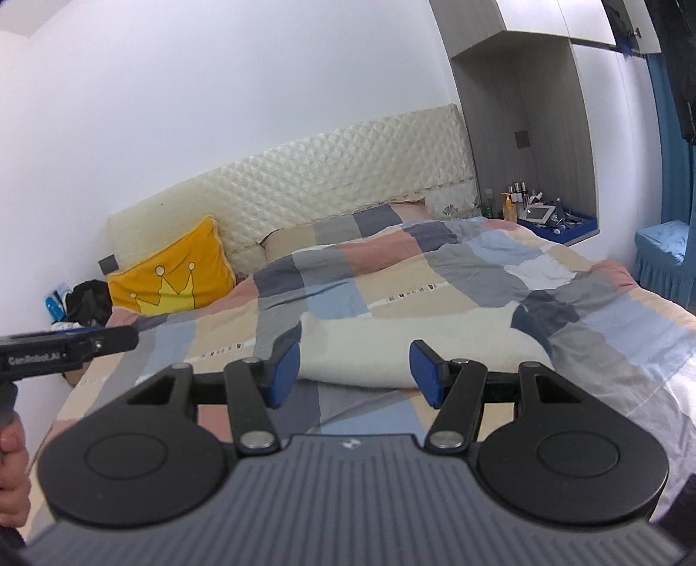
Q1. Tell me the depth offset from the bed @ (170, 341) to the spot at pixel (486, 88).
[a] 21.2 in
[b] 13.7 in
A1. b

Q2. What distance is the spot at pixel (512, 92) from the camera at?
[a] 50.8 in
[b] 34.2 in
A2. a

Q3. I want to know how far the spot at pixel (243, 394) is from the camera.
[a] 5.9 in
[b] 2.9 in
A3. b

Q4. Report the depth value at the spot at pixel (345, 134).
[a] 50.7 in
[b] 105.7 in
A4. a

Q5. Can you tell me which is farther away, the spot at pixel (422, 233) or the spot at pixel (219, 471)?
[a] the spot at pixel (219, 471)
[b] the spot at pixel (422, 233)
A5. b

